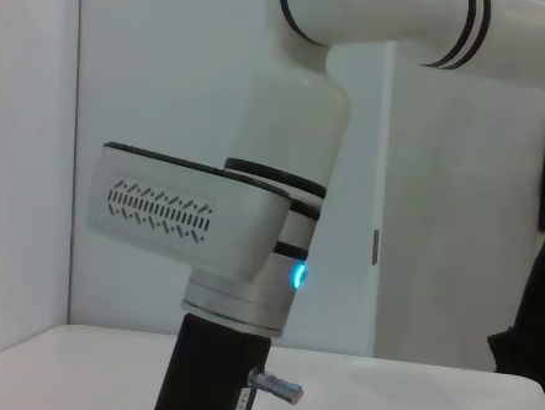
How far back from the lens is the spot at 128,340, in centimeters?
~91.5 centimeters
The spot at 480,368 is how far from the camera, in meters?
~1.847 meters
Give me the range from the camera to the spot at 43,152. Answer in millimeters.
~884 millimeters
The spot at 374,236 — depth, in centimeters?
~91.5 centimeters
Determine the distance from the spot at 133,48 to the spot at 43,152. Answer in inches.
~6.7 inches
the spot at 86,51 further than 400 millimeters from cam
yes
